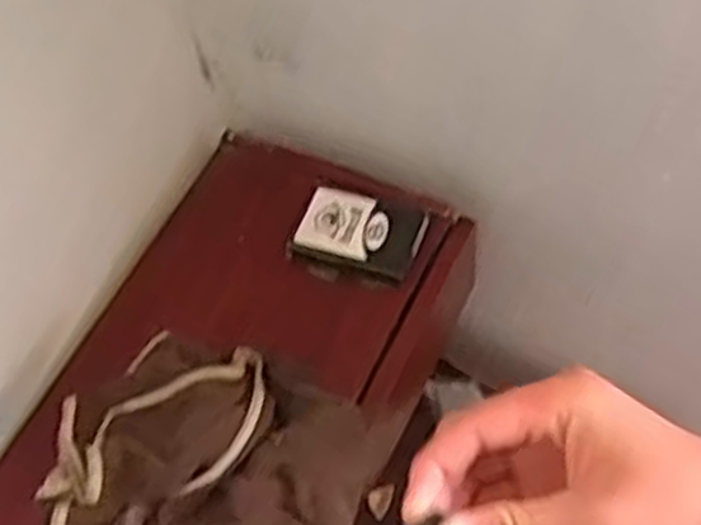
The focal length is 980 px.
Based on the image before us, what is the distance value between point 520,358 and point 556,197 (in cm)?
24.8

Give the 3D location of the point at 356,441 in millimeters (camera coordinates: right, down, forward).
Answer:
(4, 115, 630)

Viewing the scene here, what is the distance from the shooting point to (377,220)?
2.352 ft

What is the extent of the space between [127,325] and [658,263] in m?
0.403

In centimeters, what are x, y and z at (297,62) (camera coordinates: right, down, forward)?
(-3.8, -14.8, 73.2)

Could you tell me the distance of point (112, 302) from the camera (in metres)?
0.726

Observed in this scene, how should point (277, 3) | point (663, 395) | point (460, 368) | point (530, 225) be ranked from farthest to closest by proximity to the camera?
point (460, 368), point (663, 395), point (530, 225), point (277, 3)

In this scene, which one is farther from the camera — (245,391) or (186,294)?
(186,294)

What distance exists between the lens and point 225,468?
0.601 metres

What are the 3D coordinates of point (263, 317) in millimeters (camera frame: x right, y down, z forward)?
(-63, 40, 728)

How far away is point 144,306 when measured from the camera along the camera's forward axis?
73.0cm

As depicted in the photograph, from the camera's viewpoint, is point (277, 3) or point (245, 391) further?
point (277, 3)

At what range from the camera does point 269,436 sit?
0.608 meters

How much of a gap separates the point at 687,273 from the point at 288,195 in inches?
12.32

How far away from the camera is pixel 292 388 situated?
2.085 feet

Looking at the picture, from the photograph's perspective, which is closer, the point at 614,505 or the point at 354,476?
the point at 614,505

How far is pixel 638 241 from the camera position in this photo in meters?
0.742

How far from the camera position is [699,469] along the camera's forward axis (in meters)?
0.361

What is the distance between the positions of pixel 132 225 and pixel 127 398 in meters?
0.140

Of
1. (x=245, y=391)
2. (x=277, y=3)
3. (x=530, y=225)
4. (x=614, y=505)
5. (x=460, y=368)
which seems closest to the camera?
(x=614, y=505)

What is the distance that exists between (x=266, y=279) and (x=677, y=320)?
338 mm

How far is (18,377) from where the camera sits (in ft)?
2.273

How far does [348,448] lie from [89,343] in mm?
214
